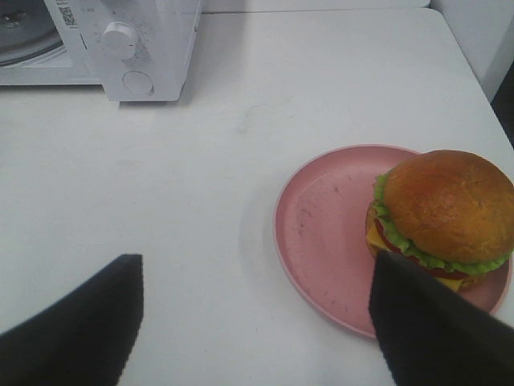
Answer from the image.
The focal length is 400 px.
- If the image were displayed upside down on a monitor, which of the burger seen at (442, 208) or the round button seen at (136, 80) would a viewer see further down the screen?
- the round button
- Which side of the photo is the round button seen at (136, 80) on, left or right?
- left
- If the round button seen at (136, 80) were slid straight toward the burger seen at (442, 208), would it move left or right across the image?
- right
